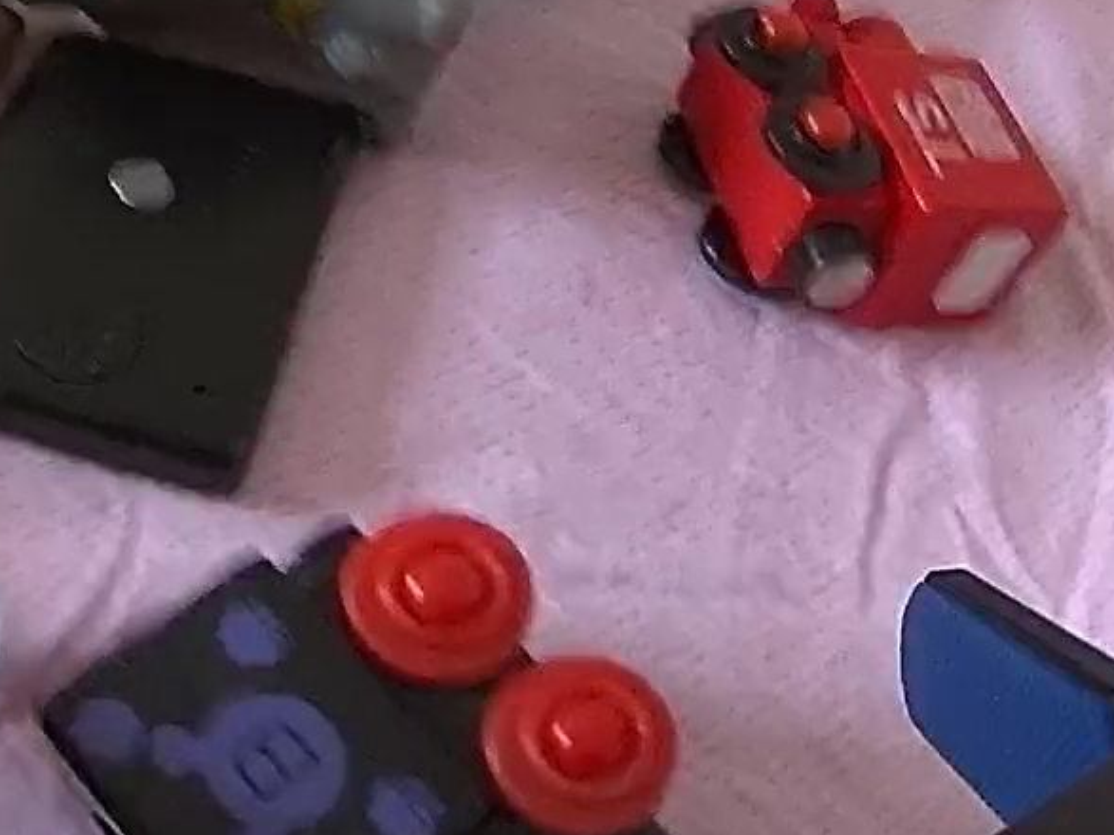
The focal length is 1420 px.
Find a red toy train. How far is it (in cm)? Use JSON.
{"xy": [873, 181], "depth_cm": 19.4}
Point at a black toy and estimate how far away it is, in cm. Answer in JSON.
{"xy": [334, 763], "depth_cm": 12.6}
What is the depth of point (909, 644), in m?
0.128
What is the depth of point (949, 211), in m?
0.193
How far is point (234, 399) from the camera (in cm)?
17.3
